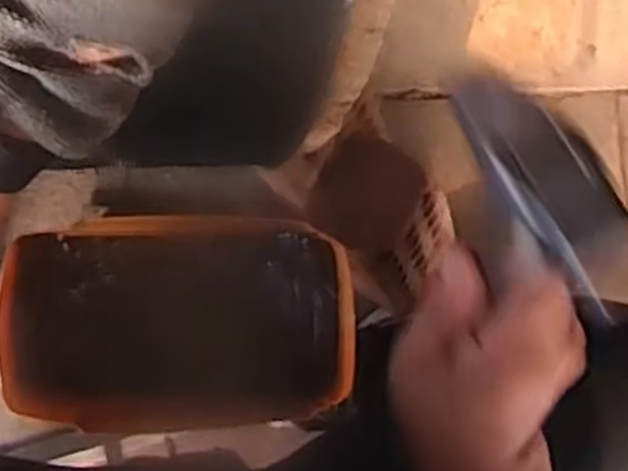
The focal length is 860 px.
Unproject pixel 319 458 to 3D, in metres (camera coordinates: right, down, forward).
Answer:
(0.001, 0.161, 0.643)

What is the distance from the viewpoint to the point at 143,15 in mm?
279

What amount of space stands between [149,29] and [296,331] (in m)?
0.300

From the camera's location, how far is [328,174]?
753mm

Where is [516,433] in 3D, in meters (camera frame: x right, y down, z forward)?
(0.089, 0.088, 0.411)

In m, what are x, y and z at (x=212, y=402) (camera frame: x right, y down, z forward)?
(-0.064, 0.103, 0.536)

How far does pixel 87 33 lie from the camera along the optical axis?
0.286 meters

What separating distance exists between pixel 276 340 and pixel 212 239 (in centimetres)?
7.5

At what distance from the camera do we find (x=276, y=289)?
553 mm

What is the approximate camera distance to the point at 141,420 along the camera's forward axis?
51.6 centimetres

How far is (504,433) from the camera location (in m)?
0.405

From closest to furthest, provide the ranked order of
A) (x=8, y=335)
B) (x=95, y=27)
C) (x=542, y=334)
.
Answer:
(x=95, y=27)
(x=542, y=334)
(x=8, y=335)

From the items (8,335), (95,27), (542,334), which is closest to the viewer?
(95,27)

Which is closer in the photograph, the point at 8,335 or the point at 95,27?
the point at 95,27

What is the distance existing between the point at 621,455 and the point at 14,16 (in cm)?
42.4

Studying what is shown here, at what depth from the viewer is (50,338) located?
511mm

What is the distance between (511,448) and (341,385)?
155mm

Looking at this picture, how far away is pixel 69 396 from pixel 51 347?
1.23 inches

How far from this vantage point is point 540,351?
366 millimetres

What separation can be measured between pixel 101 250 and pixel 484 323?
25.8 centimetres

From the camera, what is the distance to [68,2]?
0.274 metres
